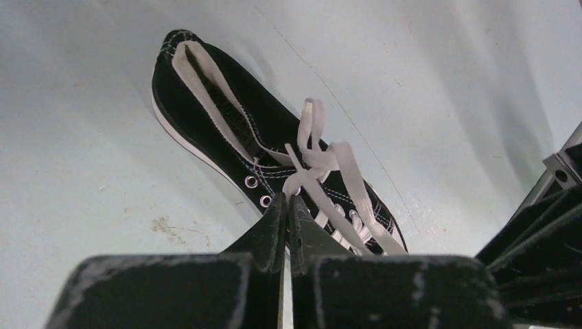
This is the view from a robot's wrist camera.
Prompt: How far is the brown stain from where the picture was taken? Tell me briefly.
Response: 20cm.

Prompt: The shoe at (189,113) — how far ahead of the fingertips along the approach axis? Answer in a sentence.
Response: That'd be 4cm.

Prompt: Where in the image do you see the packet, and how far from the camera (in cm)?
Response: I can't spot any packet.

